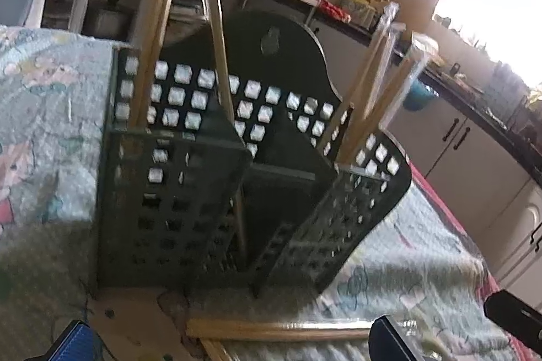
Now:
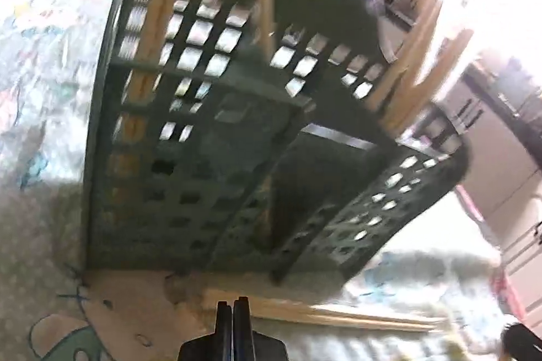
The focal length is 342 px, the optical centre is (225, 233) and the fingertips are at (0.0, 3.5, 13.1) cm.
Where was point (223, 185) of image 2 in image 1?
[197, 215]
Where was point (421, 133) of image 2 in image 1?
[369, 158]
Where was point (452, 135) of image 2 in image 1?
[394, 157]
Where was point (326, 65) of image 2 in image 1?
[283, 110]
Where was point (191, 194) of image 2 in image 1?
[169, 224]
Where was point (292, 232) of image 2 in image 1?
[260, 251]
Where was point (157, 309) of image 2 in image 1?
[149, 318]
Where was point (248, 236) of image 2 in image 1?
[224, 256]
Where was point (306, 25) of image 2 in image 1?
[261, 81]
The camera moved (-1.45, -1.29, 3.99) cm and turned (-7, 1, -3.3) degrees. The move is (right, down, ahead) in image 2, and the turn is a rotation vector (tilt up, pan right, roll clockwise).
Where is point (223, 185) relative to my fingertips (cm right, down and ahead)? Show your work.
In image 1: (197, 215)
Lens distortion: small
With the camera's turn undone = (197, 215) rotated by (7, -1, 3.3) degrees = (193, 171)
Disparity in x = 193 − 223 = -30 px
Pixels from centre = 193 − 225 = -32 px
Depth = (focal length × move right − pixels from centre × move ahead) / disparity = (342 × (-1.45) − (-32) × 3.99) / (-30) = (-495.9 − (-127.68)) / (-30) = -368.22 / (-30) = 12.3 cm
Right of the camera = (x − centre x) × depth / focal length = (223 − 225) × 12.3 / 342 = -0.1 cm
Down from the camera = (y − centre y) × depth / focal length = (185 − 233) × 12.3 / 342 = -1.7 cm
From the fingertips = (right, down, depth) − fingertips = (-0.1, -1.7, 12.3) − (0.0, 3.5, 13.1) = (-0.1, -5.2, -0.8) cm
Between the fingers? no
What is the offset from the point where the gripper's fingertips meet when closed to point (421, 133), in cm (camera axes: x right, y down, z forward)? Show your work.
In image 1: (369, 158)
Lens distortion: too large to triangulate
Depth ≈ 16.7 cm
Right of the camera ≈ 11.3 cm
Down from the camera ≈ -5.8 cm
From the fingertips = (right, down, depth) − fingertips = (11.3, -5.8, 16.7) − (0.0, 3.5, 13.1) = (11.3, -9.3, 3.6) cm
Between the fingers? no
